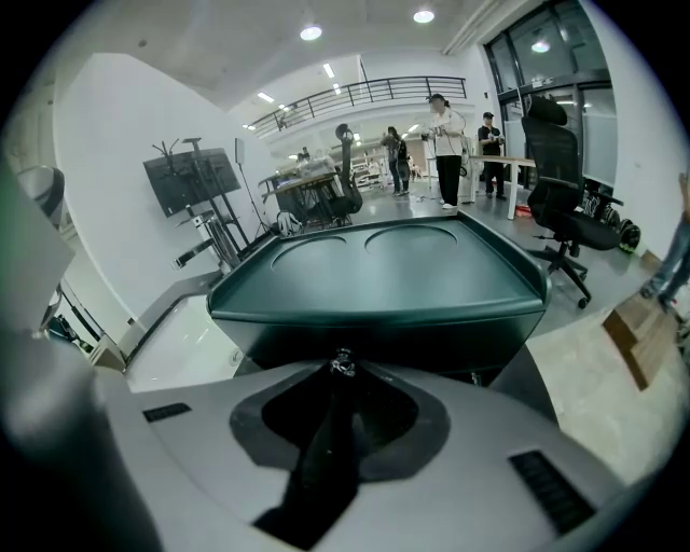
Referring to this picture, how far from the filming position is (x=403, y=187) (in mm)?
3269

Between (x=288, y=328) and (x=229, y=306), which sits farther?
(x=229, y=306)

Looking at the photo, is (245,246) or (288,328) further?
(245,246)

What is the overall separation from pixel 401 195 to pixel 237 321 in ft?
13.220

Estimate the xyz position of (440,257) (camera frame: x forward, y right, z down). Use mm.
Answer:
(120, 78, -19)

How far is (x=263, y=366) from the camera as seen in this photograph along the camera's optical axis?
5.94 inches

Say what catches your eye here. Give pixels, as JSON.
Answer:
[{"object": "drawer", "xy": [431, 337]}]

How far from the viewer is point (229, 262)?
1.167 ft

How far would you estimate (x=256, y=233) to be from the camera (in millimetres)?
2538

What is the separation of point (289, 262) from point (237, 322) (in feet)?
0.245

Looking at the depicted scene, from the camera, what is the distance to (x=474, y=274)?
0.309ft

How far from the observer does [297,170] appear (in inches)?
87.35

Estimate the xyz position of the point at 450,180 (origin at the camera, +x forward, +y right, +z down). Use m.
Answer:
(1.911, 1.550, -1.462)

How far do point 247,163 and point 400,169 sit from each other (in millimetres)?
2993

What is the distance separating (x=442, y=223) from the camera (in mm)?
155

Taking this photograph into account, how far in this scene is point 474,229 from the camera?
0.405 ft

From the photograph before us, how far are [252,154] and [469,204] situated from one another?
3.955 metres

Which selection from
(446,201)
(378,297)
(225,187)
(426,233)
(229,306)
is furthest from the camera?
(446,201)
